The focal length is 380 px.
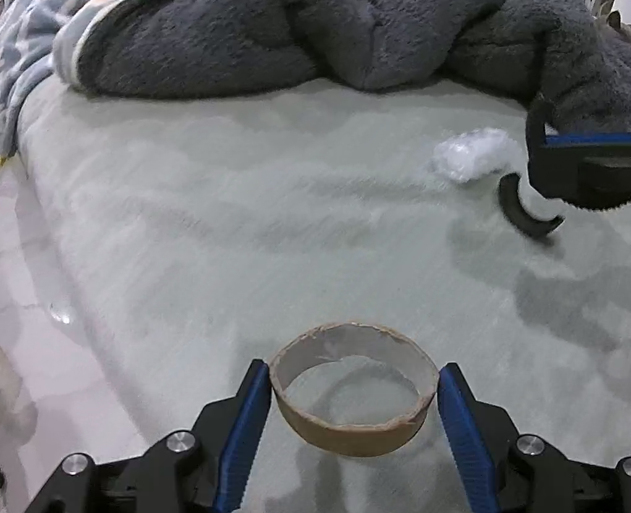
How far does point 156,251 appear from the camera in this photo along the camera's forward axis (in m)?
0.214

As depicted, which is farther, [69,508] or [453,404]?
[453,404]

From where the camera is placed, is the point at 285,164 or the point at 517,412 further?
the point at 285,164

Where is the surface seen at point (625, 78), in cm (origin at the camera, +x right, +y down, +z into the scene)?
(33.9, -20.9, 28.3)

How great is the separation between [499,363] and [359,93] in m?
0.265

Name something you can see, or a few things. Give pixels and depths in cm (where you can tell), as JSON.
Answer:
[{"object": "cardboard tape ring", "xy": [354, 389]}, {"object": "pale green bedspread", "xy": [233, 209], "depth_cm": 22.7}]

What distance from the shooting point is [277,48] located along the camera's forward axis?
29.6cm

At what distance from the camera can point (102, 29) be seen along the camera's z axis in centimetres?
26.6

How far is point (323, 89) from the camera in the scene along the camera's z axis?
33.0 cm

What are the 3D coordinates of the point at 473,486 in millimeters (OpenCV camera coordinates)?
(34, 52, 68)

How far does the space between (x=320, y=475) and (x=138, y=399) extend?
0.111m

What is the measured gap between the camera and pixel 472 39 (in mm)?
313

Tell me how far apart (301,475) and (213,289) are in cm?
10.4

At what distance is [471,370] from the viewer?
16.5cm

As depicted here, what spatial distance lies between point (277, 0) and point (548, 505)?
0.333 metres

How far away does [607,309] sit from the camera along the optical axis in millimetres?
187

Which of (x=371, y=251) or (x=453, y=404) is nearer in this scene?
(x=453, y=404)

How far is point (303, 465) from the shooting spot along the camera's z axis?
0.148 meters
